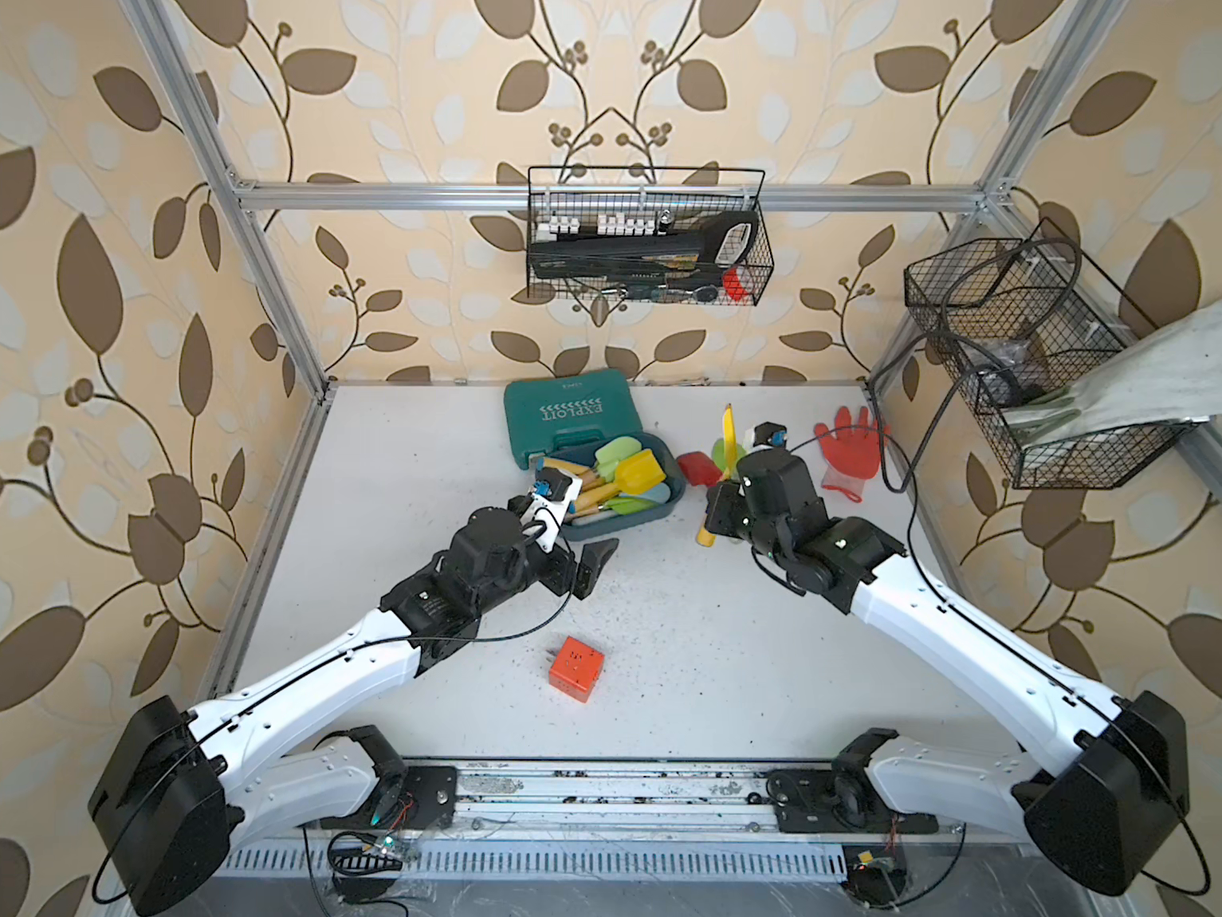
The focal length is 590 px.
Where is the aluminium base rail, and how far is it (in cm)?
(626, 800), 76.3 cm
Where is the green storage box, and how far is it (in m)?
(558, 416), 1.108 m
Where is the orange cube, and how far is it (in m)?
(576, 670), 0.808 m
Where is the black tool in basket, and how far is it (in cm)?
(701, 248), 82.1 cm
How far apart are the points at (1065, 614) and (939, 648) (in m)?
0.512
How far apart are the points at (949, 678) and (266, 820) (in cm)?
59.1
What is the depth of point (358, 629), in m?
0.534
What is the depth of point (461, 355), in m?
1.217
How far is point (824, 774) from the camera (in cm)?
76.8
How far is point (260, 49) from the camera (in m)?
0.797
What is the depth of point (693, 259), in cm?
84.3
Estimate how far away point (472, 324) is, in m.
1.146
